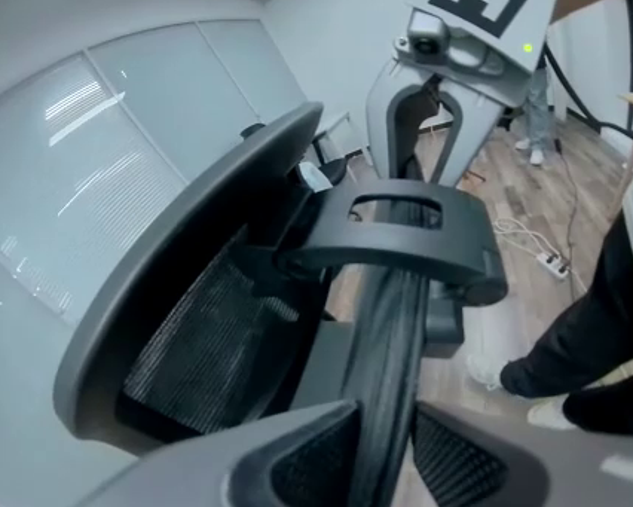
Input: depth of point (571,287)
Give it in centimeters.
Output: 66.0 cm
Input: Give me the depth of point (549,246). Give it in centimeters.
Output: 87.1 cm
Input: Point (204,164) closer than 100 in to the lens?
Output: yep
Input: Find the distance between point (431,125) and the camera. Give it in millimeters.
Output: 2863 mm
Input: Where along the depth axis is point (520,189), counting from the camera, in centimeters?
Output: 127.7 cm
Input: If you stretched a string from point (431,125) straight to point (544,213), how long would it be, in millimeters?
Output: 2439 mm
